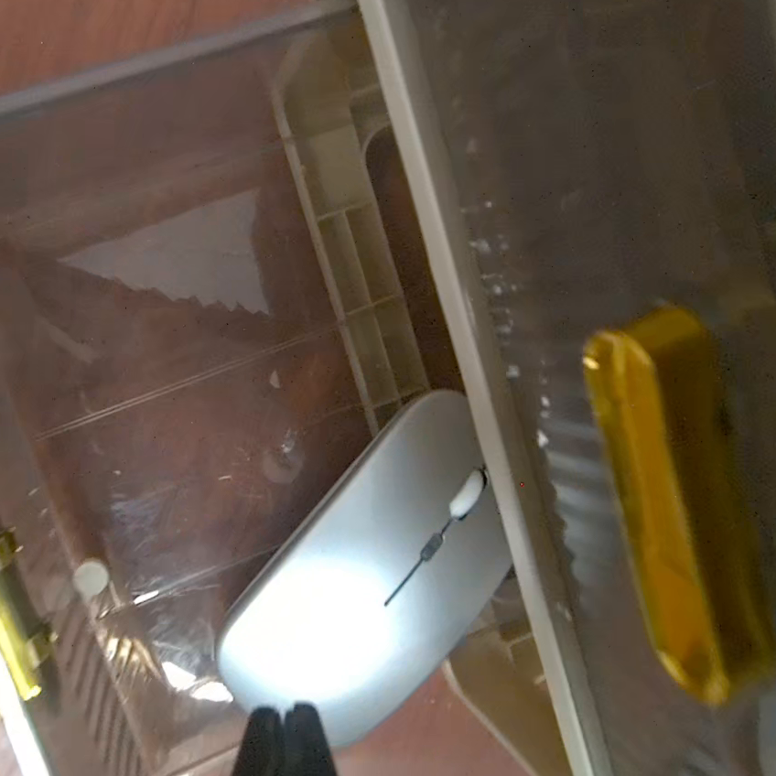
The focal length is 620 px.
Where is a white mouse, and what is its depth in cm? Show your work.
Pixel: (364, 600)
Endpoints: (310, 515), (458, 641)
Span in the image = √((458 − 310)² + (641 − 515)²) = 194 px
True span ≈ 5.7 cm
Depth = focal length × true span / span in the image = 620 × 5.7 / 194 = 18.2 cm
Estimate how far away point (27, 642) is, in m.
0.133
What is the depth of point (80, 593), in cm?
18.7
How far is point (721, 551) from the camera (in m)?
0.079
